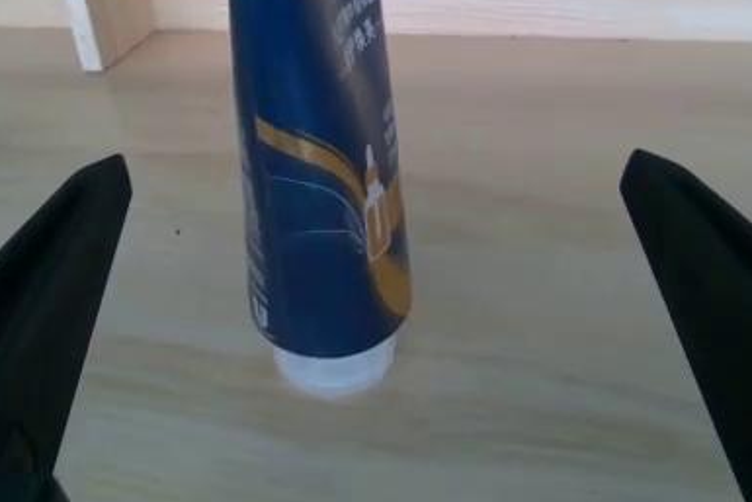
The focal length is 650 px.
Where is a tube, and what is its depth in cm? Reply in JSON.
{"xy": [321, 139], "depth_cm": 15.3}
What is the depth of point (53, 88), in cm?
44.4
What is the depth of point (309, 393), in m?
0.215
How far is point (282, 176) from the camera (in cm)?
15.8
